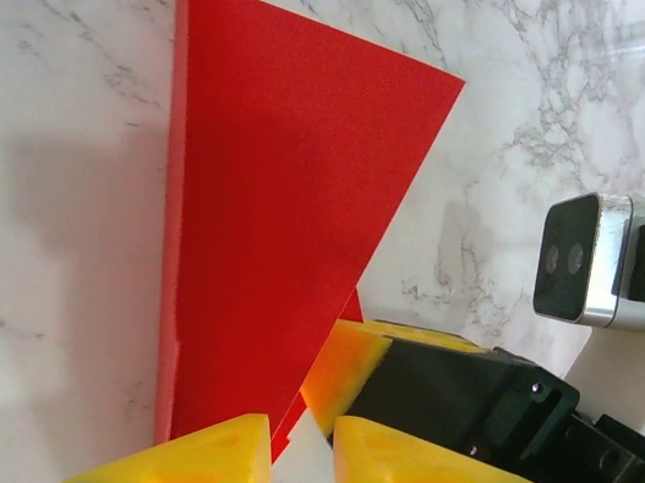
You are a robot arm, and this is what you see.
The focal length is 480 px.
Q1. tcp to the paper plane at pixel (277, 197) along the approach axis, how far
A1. roughly 4.5 cm

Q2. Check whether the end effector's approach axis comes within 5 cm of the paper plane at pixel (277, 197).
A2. yes

